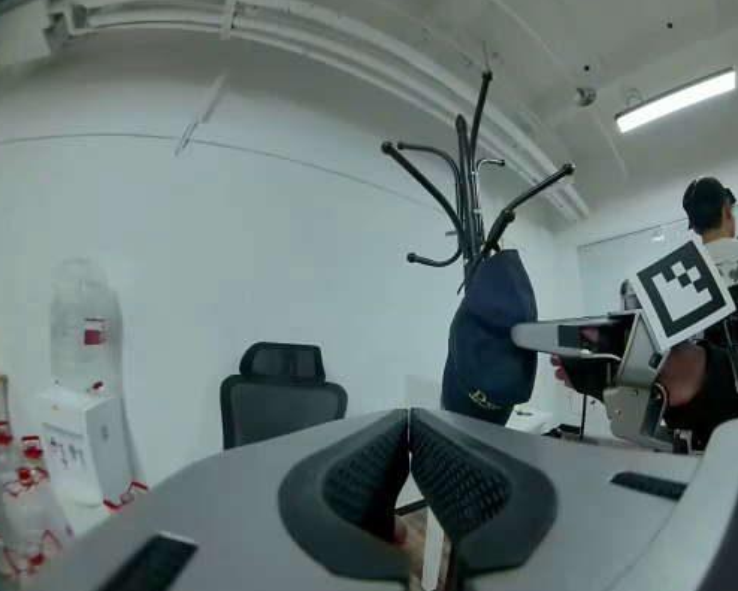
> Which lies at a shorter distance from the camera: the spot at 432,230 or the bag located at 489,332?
Between the spot at 432,230 and the bag located at 489,332, the lens is nearest to the bag located at 489,332.
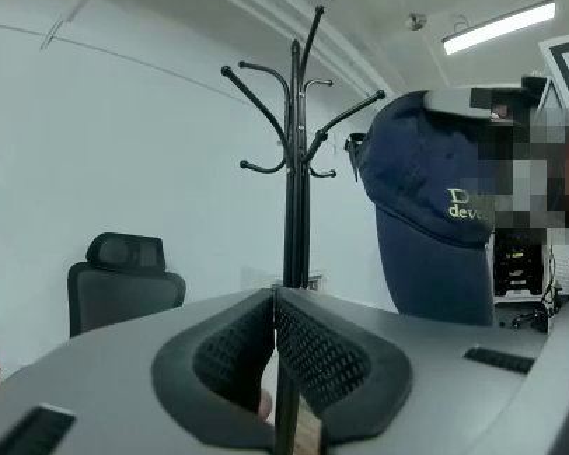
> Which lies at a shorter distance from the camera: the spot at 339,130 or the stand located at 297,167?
Between the spot at 339,130 and the stand located at 297,167, the lens is nearest to the stand located at 297,167.
